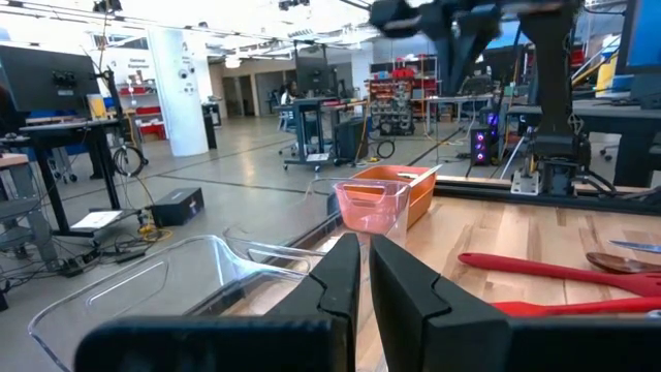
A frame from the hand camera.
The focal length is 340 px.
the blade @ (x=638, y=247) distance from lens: 37 centimetres
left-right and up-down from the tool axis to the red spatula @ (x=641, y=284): right 28 centimetres; down 13 centimetres
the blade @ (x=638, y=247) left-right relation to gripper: right
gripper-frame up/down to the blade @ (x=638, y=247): down 13 centimetres
